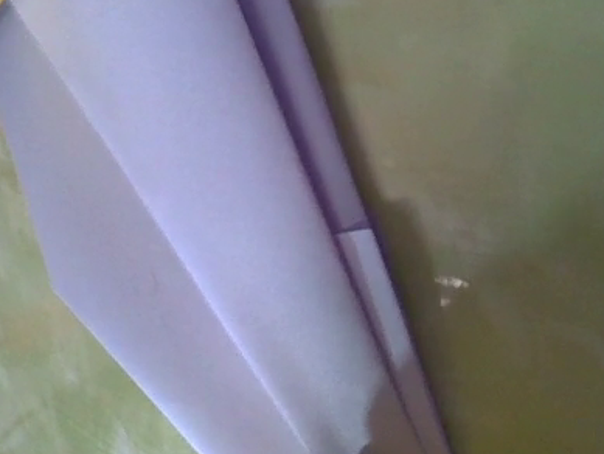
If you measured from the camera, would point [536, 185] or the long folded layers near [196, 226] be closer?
It's point [536, 185].
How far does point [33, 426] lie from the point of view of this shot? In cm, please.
Its depth is about 19.5 cm.
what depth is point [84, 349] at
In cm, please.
Point [84, 349] sits about 14.9 cm away.
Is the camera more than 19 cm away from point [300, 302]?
No
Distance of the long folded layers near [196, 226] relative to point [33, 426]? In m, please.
My estimate is 0.136 m.
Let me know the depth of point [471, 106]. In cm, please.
Roughly 6.3 cm from the viewpoint.
